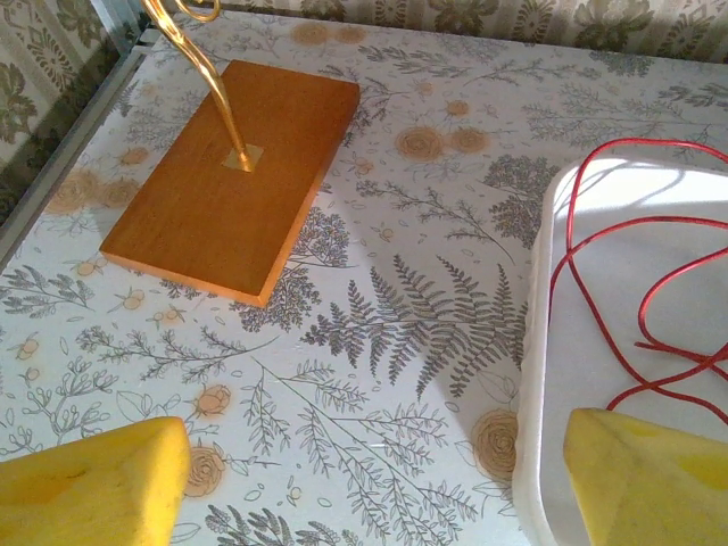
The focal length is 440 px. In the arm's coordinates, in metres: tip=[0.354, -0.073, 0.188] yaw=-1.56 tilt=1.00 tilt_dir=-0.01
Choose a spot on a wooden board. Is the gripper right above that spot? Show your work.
Wooden board: at (228, 211)
Spot straight below the gripper: (366, 499)
Error right in the picture ≈ -0.097 m
Error up in the picture ≈ 0.181 m
Picture right, in the arm's axes = (cos(yaw), sin(yaw)) = (cos(-1.56), sin(-1.56)) = (0.011, -1.000)
Picture up, in the arm's axes = (-sin(yaw), cos(yaw)) = (1.000, 0.011)
Move = error right * picture right + error up * picture up = -0.097 * (0.011, -1.000) + 0.181 * (1.000, 0.011) = (0.180, 0.099) m
Target = tip + move = (0.354, -0.073) + (0.180, 0.099) = (0.534, 0.026) m
Distance to move = sqrt(0.180^2 + 0.099^2) = 0.205 m
Lined up (within 0.02 m)? 0.205 >= 0.02, so no
